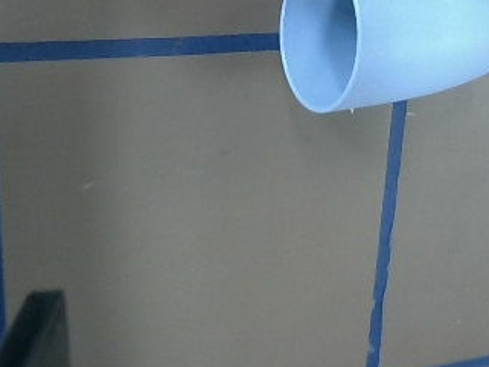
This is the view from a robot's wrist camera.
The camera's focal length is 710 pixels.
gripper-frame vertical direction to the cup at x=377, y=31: up
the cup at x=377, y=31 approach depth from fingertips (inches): 7
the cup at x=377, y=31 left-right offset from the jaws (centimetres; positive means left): -5
